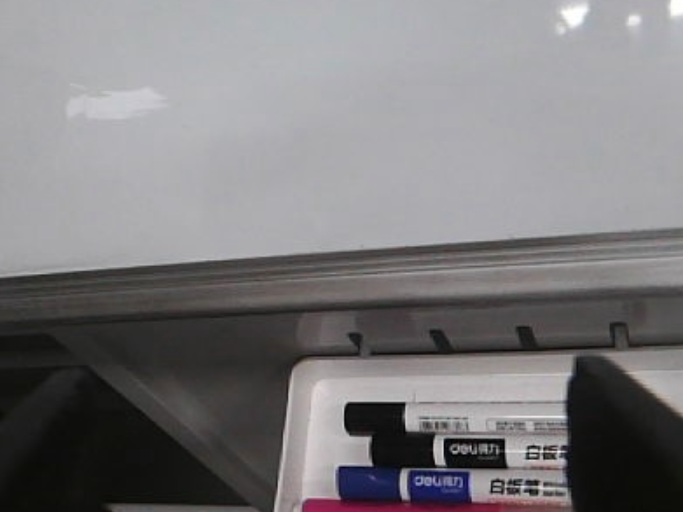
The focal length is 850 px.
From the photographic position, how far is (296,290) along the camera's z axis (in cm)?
28.7

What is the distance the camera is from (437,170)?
0.861ft

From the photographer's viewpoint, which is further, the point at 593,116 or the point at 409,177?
the point at 409,177

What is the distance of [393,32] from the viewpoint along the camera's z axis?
25.2cm

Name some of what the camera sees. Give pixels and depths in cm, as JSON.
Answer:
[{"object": "marker tray", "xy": [463, 484], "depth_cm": 38.8}]

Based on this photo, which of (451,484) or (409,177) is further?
(451,484)

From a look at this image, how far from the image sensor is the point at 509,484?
0.383 m

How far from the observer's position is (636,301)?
0.257m

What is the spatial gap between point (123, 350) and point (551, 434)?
0.209m

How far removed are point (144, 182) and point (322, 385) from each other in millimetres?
175

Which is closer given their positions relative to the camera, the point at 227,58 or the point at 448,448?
the point at 227,58

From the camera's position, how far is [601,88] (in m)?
0.240

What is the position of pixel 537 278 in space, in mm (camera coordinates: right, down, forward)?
(59, 7, 260)

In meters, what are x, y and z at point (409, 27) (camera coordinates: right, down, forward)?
(0.020, -0.068, 0.250)

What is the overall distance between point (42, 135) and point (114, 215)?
38mm

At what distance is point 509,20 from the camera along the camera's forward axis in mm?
241

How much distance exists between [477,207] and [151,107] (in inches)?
4.48

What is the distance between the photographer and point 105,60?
28.4cm
